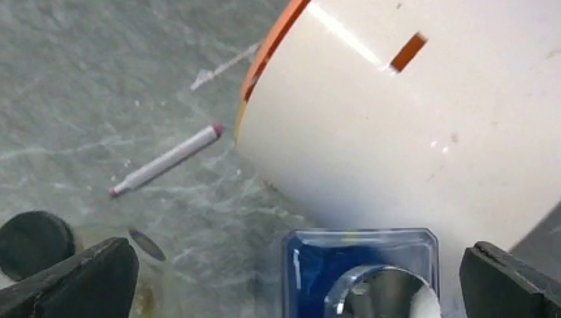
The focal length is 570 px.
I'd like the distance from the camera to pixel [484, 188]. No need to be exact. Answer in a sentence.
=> It's 284 millimeters away.
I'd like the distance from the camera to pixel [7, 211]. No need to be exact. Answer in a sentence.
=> It's 476 millimeters away.
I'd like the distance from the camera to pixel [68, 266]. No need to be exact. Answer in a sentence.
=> It's 124 millimeters away.
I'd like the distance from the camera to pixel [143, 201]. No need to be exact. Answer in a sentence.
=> It's 492 millimeters away.
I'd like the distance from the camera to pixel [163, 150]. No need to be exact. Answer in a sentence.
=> It's 511 millimeters away.
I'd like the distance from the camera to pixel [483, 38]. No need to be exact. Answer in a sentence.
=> It's 288 millimeters away.
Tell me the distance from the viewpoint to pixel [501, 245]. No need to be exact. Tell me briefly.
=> About 287 millimeters from the camera.
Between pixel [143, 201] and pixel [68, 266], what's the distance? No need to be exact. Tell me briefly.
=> Straight line: 375 millimeters.
